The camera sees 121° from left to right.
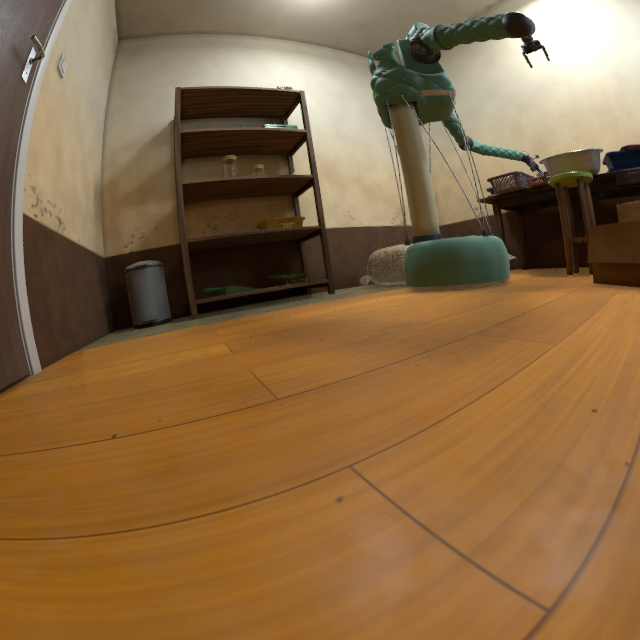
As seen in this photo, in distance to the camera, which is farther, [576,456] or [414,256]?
[414,256]

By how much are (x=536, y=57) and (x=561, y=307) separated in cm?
252.0

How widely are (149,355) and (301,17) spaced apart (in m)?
2.935

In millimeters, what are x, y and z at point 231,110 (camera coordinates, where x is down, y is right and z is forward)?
(-1546, -653, 1798)

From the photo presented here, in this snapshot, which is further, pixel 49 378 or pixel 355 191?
pixel 355 191

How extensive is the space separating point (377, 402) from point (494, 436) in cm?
11.8

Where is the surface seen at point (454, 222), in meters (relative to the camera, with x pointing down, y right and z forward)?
(-0.965, 1.331, 2.689)

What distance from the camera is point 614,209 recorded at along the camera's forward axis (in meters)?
1.275

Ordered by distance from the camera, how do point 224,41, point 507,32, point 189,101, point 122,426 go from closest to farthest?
1. point 122,426
2. point 507,32
3. point 189,101
4. point 224,41

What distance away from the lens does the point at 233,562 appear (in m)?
0.106

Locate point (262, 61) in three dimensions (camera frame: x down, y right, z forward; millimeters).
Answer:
(-2268, -504, 1942)

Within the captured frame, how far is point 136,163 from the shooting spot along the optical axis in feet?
5.430

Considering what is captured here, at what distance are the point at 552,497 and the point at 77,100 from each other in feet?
6.536

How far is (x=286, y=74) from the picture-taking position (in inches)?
80.69

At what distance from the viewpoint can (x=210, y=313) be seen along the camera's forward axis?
1855 millimetres

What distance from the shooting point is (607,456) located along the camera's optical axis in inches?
4.35

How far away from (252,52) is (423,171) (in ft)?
6.895

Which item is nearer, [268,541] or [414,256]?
[268,541]

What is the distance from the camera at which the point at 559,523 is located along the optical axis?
3.41 inches

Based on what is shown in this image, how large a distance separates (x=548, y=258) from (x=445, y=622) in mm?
2601

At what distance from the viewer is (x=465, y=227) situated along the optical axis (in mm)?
2584

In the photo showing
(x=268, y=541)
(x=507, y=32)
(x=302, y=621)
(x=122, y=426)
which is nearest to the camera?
(x=302, y=621)

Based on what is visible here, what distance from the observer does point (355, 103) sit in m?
2.361
